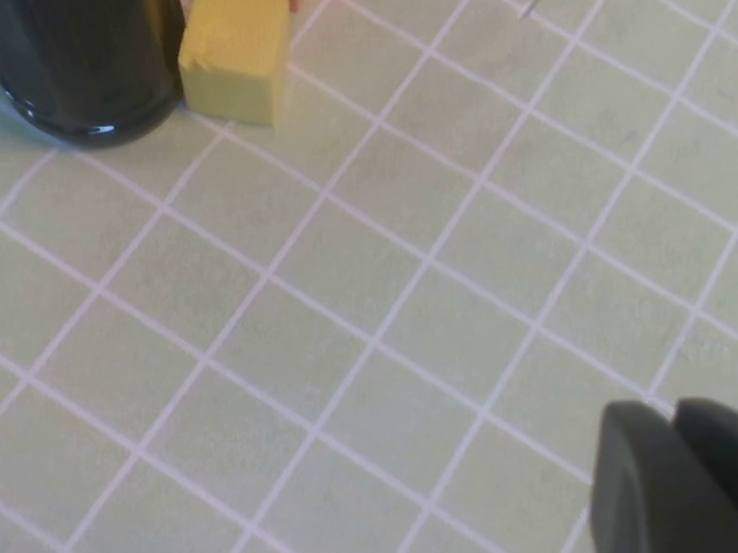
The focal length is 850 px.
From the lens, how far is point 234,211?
0.34 meters

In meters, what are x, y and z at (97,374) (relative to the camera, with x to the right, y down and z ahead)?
(-0.100, 0.036, 0.312)

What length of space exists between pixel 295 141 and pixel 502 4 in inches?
4.47

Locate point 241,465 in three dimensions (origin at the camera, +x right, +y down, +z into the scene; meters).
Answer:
(-0.046, 0.068, 0.306)

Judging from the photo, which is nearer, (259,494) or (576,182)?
(259,494)

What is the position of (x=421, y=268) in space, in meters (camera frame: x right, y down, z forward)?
(0.021, -0.003, 0.339)

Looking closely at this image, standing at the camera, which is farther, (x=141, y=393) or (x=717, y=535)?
(x=141, y=393)

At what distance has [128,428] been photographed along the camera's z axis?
30.7 cm

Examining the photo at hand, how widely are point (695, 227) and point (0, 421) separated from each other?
0.918ft

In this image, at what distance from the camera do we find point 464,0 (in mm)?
383

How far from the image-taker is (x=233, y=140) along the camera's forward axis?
349mm

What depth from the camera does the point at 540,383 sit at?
0.33m

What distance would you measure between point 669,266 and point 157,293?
0.20m

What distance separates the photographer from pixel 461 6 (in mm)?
382

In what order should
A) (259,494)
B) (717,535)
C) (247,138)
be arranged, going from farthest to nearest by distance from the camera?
(247,138), (259,494), (717,535)

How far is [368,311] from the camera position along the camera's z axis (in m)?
0.33

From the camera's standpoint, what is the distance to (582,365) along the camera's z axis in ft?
1.09

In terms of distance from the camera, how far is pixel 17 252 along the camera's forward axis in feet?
1.06

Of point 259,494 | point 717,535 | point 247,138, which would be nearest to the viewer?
point 717,535

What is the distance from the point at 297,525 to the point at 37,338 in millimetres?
118

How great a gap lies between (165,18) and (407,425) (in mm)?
171

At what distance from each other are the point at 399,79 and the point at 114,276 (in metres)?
0.14
